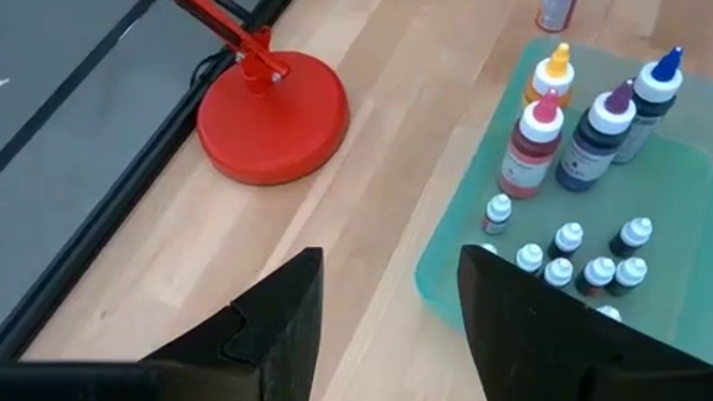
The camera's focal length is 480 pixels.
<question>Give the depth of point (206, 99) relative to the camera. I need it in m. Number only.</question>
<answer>0.467</answer>
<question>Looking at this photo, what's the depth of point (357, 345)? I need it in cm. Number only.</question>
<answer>36.9</answer>
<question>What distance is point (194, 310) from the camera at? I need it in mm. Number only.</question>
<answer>396</answer>
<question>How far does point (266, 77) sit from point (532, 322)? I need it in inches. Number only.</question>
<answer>15.7</answer>
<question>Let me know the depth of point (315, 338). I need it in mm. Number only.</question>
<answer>92</answer>
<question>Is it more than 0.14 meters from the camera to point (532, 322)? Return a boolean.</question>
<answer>false</answer>
